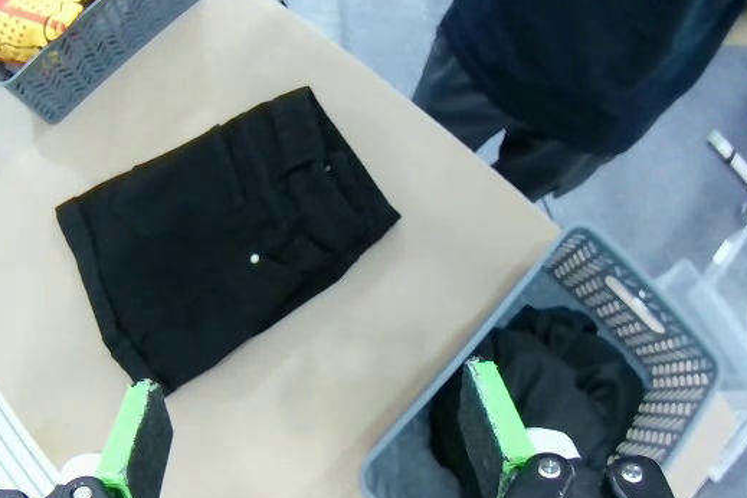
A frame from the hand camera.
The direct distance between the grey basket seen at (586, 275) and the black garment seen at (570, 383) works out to thirteen centimetres.
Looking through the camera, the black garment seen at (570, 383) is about forty centimetres away.
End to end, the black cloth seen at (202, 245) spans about thirty-three centimetres.
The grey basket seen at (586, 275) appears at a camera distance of forty-nine centimetres.
